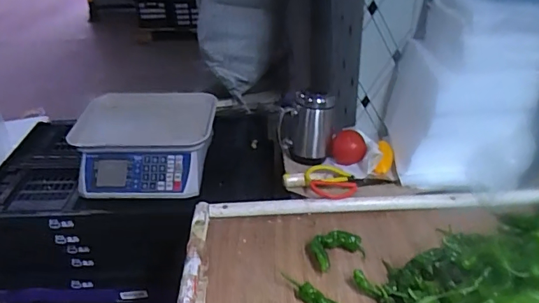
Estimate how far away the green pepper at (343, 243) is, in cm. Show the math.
Edge pixels: (313, 256), (360, 237)
Physical size ≈ 8.0 cm
Apparent size = √((360 − 313)² + (256 − 237)²) = 51 px
Focal length ≈ 470 px
Depth = focal length × physical size ÷ apparent size = 470 × 8.0 ÷ 51 = 73.7 cm
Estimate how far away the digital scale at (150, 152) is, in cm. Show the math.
Edge pixels: (65, 140), (212, 140)
Physical size ≈ 31.1 cm
Apparent size = 212 − 65 = 147 px
Depth = focal length × physical size ÷ apparent size = 470 × 31.1 ÷ 147 = 99.4 cm
